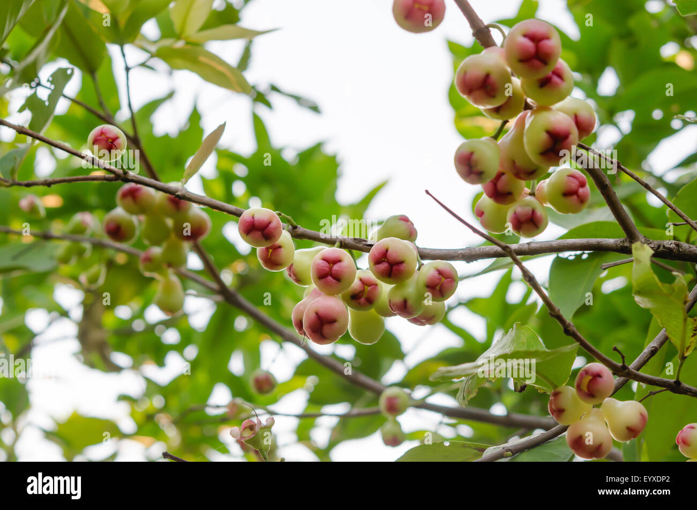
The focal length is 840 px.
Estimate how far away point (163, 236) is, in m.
0.964
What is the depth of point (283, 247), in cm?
65.6
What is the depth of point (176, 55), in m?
0.886
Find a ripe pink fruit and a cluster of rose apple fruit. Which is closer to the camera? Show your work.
Ripe pink fruit: pixel (532, 48), depth ~ 54.7 cm
Cluster of rose apple fruit: pixel (353, 285), depth ~ 64.7 cm
Comparison: 54.7 < 64.7
Closer to the camera: ripe pink fruit
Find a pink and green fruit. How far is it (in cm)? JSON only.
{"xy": [518, 153], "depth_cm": 59.5}
